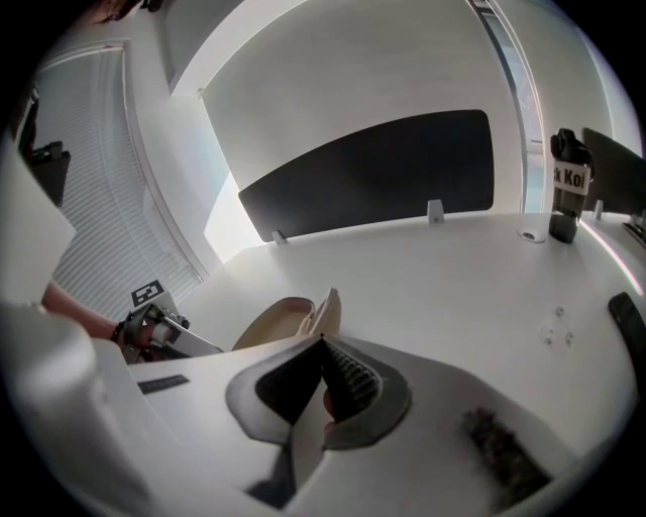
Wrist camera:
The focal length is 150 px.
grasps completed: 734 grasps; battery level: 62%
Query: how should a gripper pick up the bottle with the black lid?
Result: grip it around the middle, keep it upright
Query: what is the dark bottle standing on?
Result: the white table
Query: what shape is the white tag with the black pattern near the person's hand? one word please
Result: square
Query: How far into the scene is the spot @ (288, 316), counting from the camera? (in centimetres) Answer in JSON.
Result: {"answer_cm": 22.5}
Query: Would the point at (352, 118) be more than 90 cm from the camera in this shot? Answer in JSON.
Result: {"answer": false}
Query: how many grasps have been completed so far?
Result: 734 grasps
